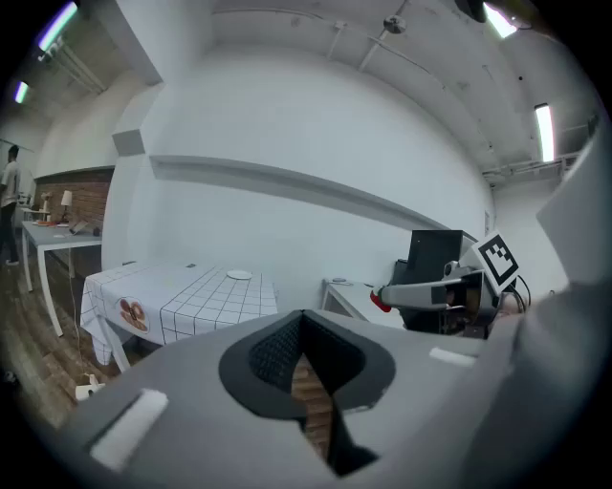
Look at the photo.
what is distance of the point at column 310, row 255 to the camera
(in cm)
The distance between the lens and the point at column 310, row 255 is 105.0 cm.
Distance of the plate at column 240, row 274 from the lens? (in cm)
The estimated depth of the plate at column 240, row 274 from the camera is 81.4 cm.
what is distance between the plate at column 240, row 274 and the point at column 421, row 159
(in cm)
From the plate at column 240, row 274 to the point at column 421, row 159 it is 182.0 cm.
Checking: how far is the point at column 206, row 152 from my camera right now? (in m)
The distance between the lens and the point at column 206, row 152 is 0.775 m.
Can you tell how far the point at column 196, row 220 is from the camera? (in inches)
The point at column 196, row 220 appears at a camera distance of 34.0 in.
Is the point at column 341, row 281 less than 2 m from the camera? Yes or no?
Yes.
